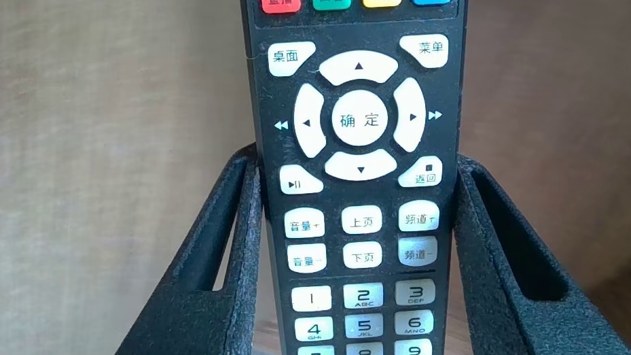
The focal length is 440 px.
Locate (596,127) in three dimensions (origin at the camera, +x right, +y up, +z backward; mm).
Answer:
(145, 26, -224)

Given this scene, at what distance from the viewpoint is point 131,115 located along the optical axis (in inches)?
5.44

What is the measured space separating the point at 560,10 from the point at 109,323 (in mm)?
246

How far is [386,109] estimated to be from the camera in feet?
0.32

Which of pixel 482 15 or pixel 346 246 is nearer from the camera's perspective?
pixel 346 246

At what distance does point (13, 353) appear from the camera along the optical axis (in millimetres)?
198

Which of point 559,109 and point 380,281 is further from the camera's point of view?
point 559,109

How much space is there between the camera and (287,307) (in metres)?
0.12

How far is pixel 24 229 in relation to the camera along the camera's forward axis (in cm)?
16.5

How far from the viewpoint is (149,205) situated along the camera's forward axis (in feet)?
0.50

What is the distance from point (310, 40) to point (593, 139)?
0.20 meters

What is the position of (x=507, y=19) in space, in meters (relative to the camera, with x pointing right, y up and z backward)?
(0.092, 0.076, -0.211)

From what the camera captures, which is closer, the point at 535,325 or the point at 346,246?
the point at 535,325

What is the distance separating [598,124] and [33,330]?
0.28m

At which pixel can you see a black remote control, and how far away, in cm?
(356, 96), 9.6 cm

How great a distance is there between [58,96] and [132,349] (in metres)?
0.10

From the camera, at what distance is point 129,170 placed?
147 millimetres

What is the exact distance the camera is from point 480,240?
89 millimetres
